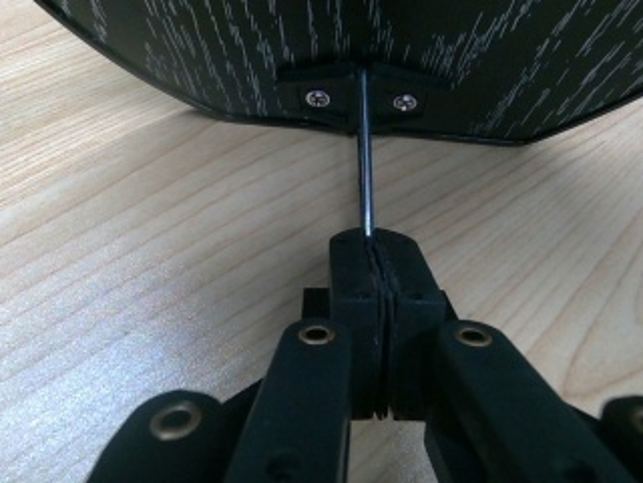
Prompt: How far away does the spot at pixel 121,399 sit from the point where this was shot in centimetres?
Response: 9.7

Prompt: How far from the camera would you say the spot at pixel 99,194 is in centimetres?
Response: 12.6

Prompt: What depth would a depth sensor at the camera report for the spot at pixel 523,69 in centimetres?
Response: 10.1

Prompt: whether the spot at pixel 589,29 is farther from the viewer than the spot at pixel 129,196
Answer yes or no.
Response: no

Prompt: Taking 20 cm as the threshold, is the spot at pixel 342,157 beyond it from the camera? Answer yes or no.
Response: no

